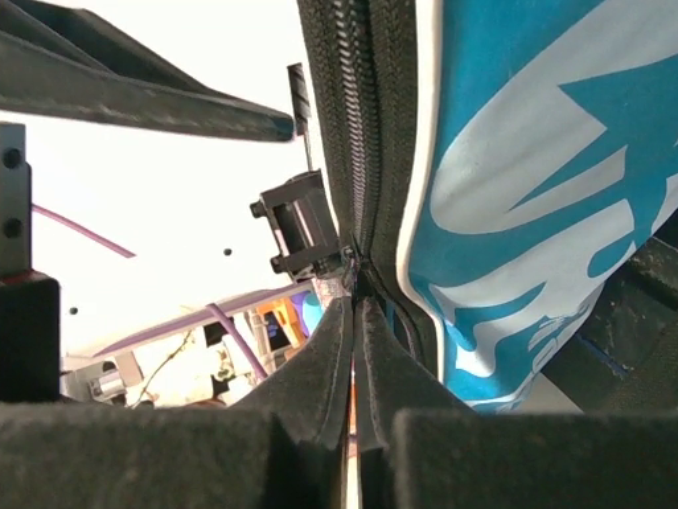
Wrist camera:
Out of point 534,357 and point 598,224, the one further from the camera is point 534,357.
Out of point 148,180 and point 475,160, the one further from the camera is point 148,180.
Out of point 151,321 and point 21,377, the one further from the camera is point 151,321.
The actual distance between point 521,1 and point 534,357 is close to 7.2 in.
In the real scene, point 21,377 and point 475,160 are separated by 5.7 in, point to point.
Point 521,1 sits 4.4 in from the camera.
